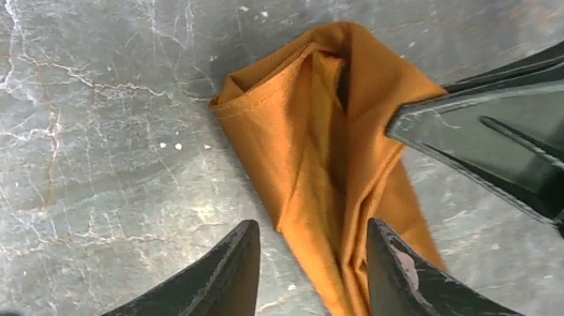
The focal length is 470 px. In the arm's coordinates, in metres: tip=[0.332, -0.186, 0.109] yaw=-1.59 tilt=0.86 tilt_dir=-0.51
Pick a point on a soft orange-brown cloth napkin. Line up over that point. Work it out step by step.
Soft orange-brown cloth napkin: pixel (317, 152)
Spot straight below the gripper: (218, 184)
Error right in the picture ≈ 0.052 m
Error up in the picture ≈ 0.015 m
Picture right, in the arm's axes = (cos(yaw), sin(yaw)) = (cos(-1.59), sin(-1.59)) = (-0.019, -1.000)
Picture up, in the arm's axes = (-sin(yaw), cos(yaw)) = (1.000, -0.019)
Move = error right * picture right + error up * picture up = 0.052 * (-0.019, -1.000) + 0.015 * (1.000, -0.019) = (0.014, -0.052) m
Target = tip + move = (0.332, -0.186) + (0.014, -0.052) = (0.346, -0.238) m
Distance to move = sqrt(0.014^2 + (-0.052)^2) = 0.054 m
Lined up to begin with (within 0.02 m)? 0.054 >= 0.02, so no
